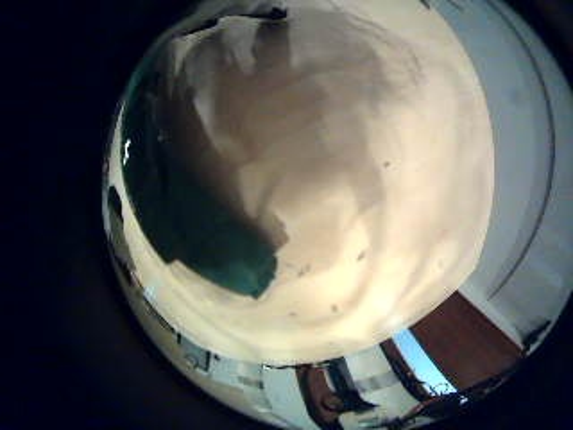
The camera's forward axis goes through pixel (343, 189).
Q: Depth of pixel (355, 76) from the viewer?
[a] 5cm [b] 3cm
A: a
Q: Distance of pixel (419, 144) from camera < 4cm?
[a] Yes [b] No
A: b
Q: Depth of pixel (280, 271) from the viewer?
[a] 25cm [b] 7cm [c] 13cm
A: b
Q: How far is pixel (335, 115) from where the picture was taken?
[a] 6cm [b] 9cm
A: a
Q: From this vantage point, how far off is pixel (423, 117)?
[a] 7cm [b] 13cm [c] 48cm [d] 25cm
A: a
Q: How far away does pixel (414, 158) sit from the point where this was shot?
[a] 3cm [b] 12cm [c] 7cm [d] 5cm
A: c
